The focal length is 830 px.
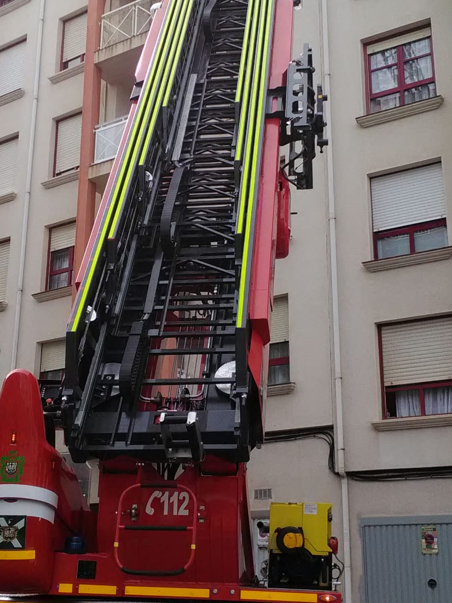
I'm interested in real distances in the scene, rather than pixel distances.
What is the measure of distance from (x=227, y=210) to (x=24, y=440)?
2699mm

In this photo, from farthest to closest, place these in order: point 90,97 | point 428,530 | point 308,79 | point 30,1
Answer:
1. point 30,1
2. point 90,97
3. point 428,530
4. point 308,79

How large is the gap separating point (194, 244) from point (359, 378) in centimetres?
815

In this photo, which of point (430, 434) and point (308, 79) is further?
point (430, 434)

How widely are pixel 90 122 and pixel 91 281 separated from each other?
1293 centimetres

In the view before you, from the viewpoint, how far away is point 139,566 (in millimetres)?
5832

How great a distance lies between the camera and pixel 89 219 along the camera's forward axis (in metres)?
17.8

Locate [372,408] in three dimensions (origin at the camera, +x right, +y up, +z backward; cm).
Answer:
(253, -185, -1432)

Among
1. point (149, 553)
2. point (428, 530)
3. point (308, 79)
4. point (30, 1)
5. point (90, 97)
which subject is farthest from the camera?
point (30, 1)

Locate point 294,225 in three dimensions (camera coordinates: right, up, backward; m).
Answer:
(1.33, 1.46, -16.00)

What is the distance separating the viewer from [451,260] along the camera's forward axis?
1428 cm

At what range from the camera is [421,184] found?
1515 centimetres

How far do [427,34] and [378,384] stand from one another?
22.7 feet

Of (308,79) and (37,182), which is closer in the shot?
(308,79)

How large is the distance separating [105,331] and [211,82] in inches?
135

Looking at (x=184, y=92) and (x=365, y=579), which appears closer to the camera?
(x=184, y=92)

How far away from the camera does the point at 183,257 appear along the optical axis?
696 centimetres

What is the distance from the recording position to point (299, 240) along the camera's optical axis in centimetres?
1590

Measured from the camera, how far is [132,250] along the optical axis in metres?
6.94

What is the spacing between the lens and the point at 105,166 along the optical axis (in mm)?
17997

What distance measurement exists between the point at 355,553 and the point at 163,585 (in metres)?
8.97

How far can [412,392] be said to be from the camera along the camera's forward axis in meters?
14.3

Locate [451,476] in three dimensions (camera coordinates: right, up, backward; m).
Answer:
(3.64, -2.81, -13.35)
